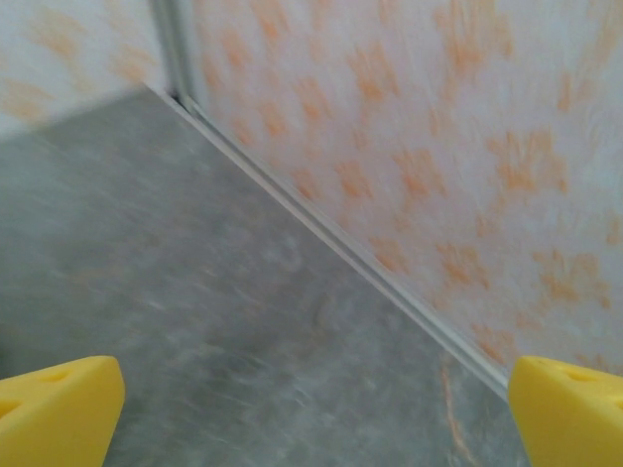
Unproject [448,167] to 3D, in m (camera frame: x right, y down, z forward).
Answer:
(0.110, -0.053, 0.310)

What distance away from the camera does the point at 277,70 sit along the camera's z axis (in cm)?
42.3

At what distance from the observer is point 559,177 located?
0.807 ft

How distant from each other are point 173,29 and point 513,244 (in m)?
0.495

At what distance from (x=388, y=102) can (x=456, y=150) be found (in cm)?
7.2

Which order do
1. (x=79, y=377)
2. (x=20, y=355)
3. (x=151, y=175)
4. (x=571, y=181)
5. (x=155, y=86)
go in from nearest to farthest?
(x=79, y=377) → (x=571, y=181) → (x=20, y=355) → (x=151, y=175) → (x=155, y=86)

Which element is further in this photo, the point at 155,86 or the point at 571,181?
the point at 155,86

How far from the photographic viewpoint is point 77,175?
452 mm

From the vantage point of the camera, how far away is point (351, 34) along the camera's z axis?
1.035ft

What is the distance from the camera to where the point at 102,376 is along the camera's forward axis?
0.285 feet

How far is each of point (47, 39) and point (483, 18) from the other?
0.484 metres

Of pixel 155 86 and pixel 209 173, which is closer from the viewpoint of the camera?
pixel 209 173

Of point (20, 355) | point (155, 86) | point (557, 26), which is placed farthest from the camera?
point (155, 86)

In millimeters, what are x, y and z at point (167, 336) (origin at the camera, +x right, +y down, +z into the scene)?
(-126, 90, 338)

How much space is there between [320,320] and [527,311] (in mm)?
176

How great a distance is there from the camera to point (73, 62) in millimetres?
489

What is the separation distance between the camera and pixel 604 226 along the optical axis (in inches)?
9.42

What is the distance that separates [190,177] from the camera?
458mm

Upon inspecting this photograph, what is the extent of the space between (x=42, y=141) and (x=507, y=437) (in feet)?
1.949

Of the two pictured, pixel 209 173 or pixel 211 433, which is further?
pixel 209 173

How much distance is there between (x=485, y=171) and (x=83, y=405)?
282 mm

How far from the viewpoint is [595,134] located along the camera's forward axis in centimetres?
21.7

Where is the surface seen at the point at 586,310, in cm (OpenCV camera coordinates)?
(20.1, 5.6, 27.9)
